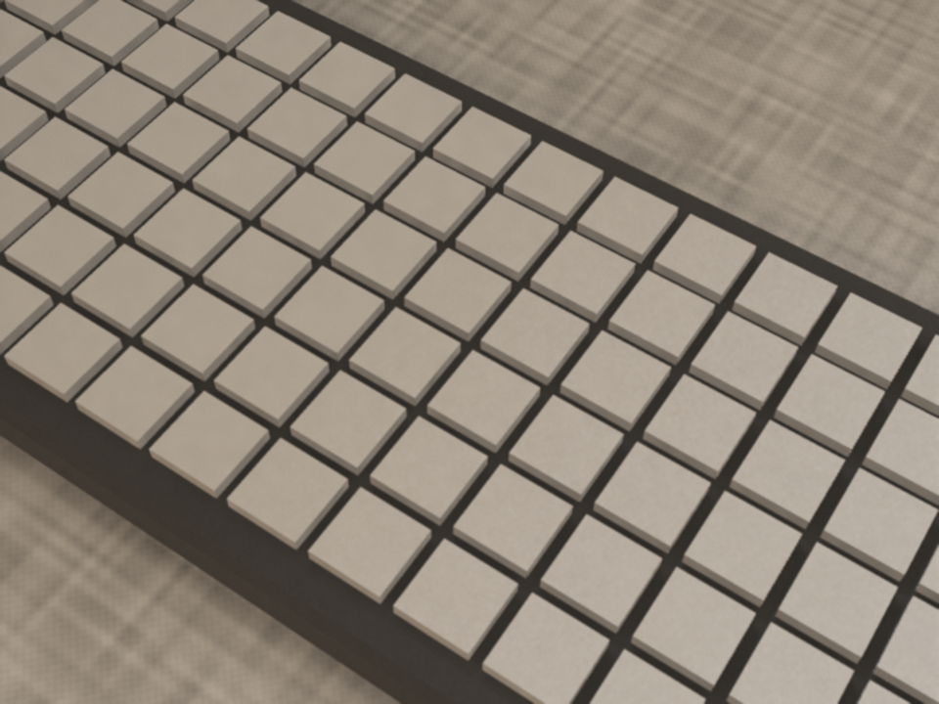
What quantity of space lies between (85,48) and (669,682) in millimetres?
202

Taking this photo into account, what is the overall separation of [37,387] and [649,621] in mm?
128

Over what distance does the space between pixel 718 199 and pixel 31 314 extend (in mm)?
157

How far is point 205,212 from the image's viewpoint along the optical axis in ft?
0.94

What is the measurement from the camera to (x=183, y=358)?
0.866 feet

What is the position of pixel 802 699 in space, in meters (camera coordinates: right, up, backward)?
(0.057, -0.059, -0.227)

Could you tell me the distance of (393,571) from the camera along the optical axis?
0.24 metres

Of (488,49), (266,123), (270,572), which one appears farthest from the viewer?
(488,49)

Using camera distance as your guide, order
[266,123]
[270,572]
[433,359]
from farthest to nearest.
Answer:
1. [266,123]
2. [433,359]
3. [270,572]

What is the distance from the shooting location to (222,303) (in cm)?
27.2

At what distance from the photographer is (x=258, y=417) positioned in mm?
260

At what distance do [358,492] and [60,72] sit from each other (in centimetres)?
13.3

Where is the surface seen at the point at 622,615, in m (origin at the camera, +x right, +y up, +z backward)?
(0.027, -0.047, -0.235)

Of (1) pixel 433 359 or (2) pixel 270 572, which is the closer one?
(2) pixel 270 572

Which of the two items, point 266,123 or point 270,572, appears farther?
point 266,123

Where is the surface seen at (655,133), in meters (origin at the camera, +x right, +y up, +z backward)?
(0.046, 0.054, -0.326)

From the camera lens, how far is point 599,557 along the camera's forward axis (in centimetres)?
24.1

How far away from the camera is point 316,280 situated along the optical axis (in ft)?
0.91

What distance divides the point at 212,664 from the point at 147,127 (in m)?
0.12

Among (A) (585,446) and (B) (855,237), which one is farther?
(B) (855,237)

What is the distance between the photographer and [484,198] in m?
0.29

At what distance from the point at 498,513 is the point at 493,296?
0.166 feet

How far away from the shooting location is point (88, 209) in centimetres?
28.6
